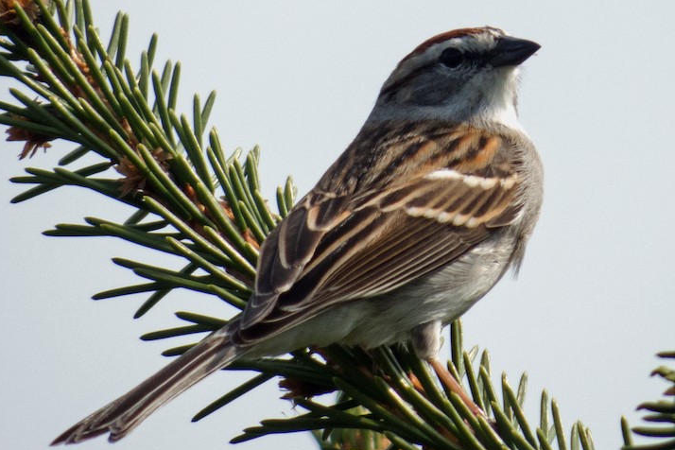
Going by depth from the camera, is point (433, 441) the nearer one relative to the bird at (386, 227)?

yes

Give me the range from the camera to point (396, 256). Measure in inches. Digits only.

13.3

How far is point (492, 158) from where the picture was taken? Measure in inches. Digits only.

14.9

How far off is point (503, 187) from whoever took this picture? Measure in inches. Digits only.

14.6

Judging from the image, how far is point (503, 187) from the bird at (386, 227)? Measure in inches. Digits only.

1.4

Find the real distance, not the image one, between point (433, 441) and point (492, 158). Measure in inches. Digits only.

5.2

